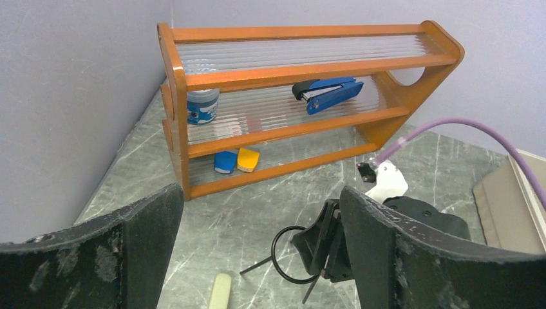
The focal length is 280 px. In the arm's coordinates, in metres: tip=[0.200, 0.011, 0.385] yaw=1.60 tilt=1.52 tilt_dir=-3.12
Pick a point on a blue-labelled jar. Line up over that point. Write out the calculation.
Blue-labelled jar: pixel (201, 98)
Where the gripper would land: (213, 297)
Error right in the picture ≈ -0.061 m
Error up in the picture ≈ 0.234 m
Picture right, in the arm's axes = (cos(yaw), sin(yaw)) = (cos(1.60), sin(1.60)) = (-0.029, 1.000)
Picture up, in the arm's axes = (-sin(yaw), cos(yaw)) = (-1.000, -0.029)
Move = error right * picture right + error up * picture up = -0.061 * (-0.029, 1.000) + 0.234 * (-1.000, -0.029) = (-0.232, -0.068) m
New position = tip + move = (0.200, 0.011) + (-0.232, -0.068) = (-0.032, -0.057) m
Distance to move = sqrt((-0.232)^2 + (-0.068)^2) = 0.242 m
Lined up before moving (within 0.02 m)? 0.242 >= 0.02, so no
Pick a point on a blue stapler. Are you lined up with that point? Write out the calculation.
Blue stapler: pixel (324, 93)
Where the gripper would land: (213, 297)
Error right in the picture ≈ 0.153 m
Error up in the picture ≈ 0.338 m
Picture right, in the arm's axes = (cos(yaw), sin(yaw)) = (cos(1.60), sin(1.60)) = (-0.029, 1.000)
Picture up, in the arm's axes = (-sin(yaw), cos(yaw)) = (-1.000, -0.029)
Move = error right * picture right + error up * picture up = 0.153 * (-0.029, 1.000) + 0.338 * (-1.000, -0.029) = (-0.342, 0.143) m
New position = tip + move = (0.200, 0.011) + (-0.342, 0.143) = (-0.142, 0.154) m
Distance to move = sqrt((-0.342)^2 + 0.143^2) = 0.371 m
Lined up (within 0.02 m)? 0.371 >= 0.02, so no
